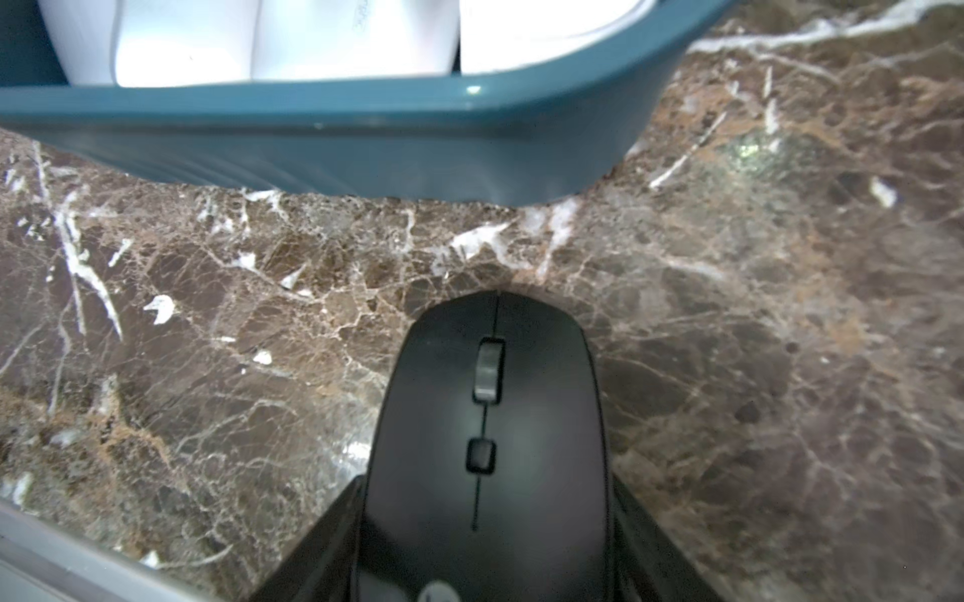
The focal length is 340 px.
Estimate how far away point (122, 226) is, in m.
0.156
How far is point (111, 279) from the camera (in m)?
0.153
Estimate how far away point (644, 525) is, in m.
0.072
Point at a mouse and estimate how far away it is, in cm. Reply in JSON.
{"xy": [487, 521], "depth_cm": 6.6}
